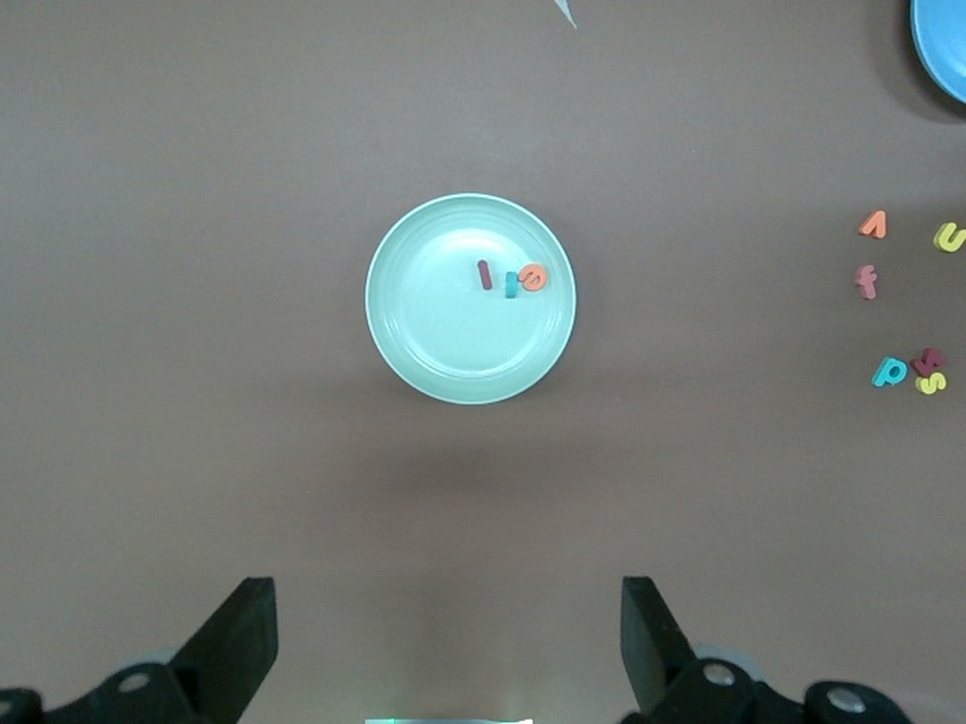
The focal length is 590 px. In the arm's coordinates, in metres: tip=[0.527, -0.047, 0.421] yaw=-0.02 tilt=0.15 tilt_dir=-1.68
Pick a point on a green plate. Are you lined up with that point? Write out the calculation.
Green plate: at (468, 343)
Going straight down, the gripper lands at: (482, 330)
Gap right in the image ≈ -0.014 m
Gap up in the image ≈ -0.011 m
Image right, in the arm's axes = (cos(yaw), sin(yaw)) = (cos(-0.02), sin(-0.02)) = (1.000, -0.020)
Image up, in the arm's axes = (-sin(yaw), cos(yaw)) = (0.020, 1.000)
Move = gap right × image right + gap up × image up = -0.014 × (1.000, -0.020) + (-0.011) × (0.020, 1.000) = (-0.014, -0.011) m
Target = tip + move = (0.527, -0.047) + (-0.014, -0.011) = (0.513, -0.058) m
Length of the move = √((-0.014)² + (-0.011)²) = 0.018 m
Lined up (within 0.02 m)? 0.018 < 0.02, so yes
